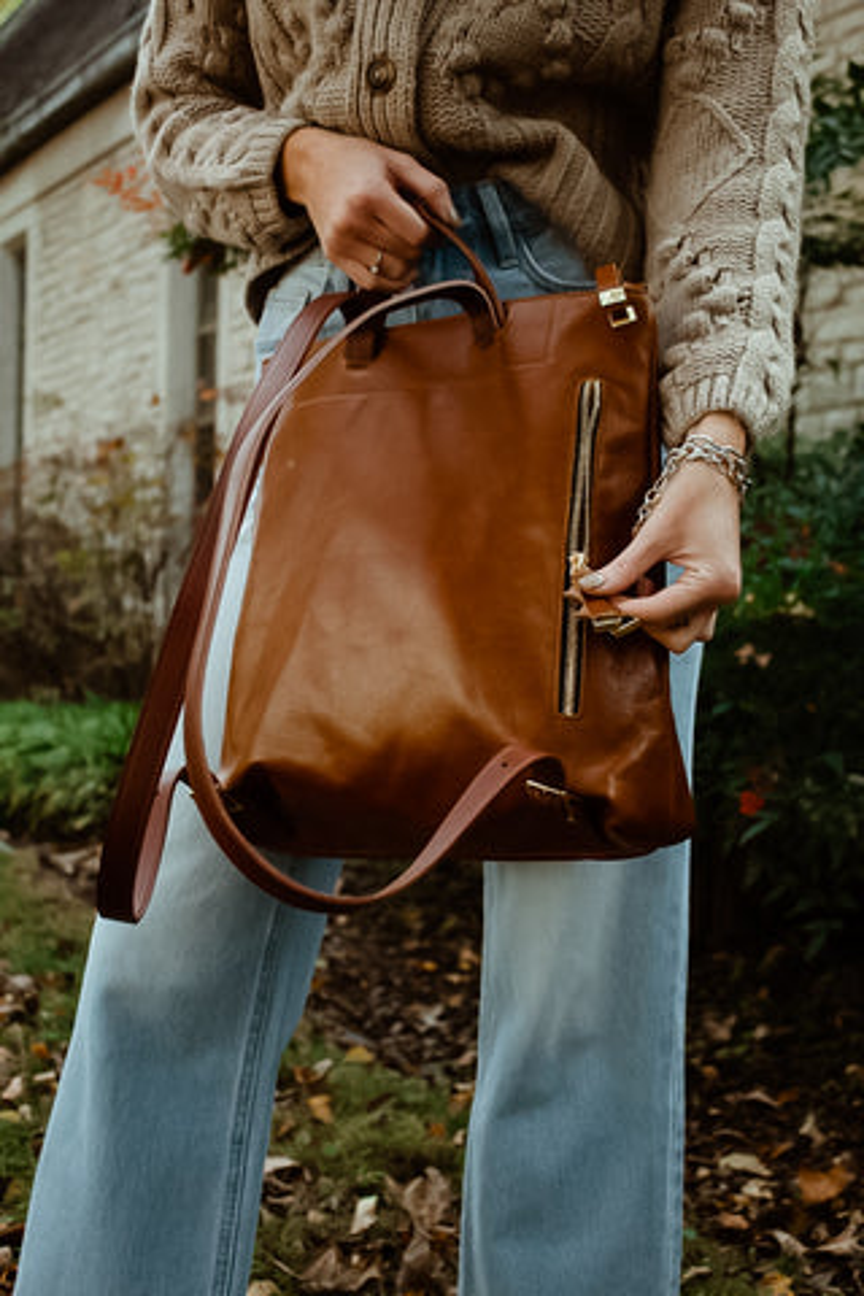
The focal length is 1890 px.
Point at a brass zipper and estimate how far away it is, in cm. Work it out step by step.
Position in the image: (579, 546)
Opposite edges: (568, 714), (589, 379)
Size in the image = sqrt((589 - 568)**2 + (714 - 379)**2) = 336 px
True size ~ 18.4 cm
Depth = focal length * true size / size in the image = 1890 * 18.4 / 336 = 103.5 cm
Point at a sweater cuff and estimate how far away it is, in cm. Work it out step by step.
Position in the image: (271, 187)
Opposite edges: (268, 117), (282, 249)
Size in the image = sqrt((282 - 268)**2 + (249 - 117)**2) = 133 px
True size ~ 8.1 cm
Depth = focal length * true size / size in the image = 1890 * 8.1 / 133 = 115.1 cm
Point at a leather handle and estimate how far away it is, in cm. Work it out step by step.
Position in the image: (195, 592)
Opposite edges: (98, 905), (346, 295)
Size in the image = sqrt((346 - 98)**2 + (905 - 295)**2) = 658 px
True size ~ 37.6 cm
Depth = focal length * true size / size in the image = 1890 * 37.6 / 658 = 108.0 cm
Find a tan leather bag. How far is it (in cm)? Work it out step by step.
Position in the image: (425, 600)
Opposite edges: (295, 903), (603, 271)
Size in the image = sqrt((603 - 295)**2 + (903 - 271)**2) = 703 px
True size ~ 39.7 cm
Depth = focal length * true size / size in the image = 1890 * 39.7 / 703 = 106.7 cm
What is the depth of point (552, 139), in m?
1.152
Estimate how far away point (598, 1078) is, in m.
1.168
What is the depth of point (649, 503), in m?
1.070
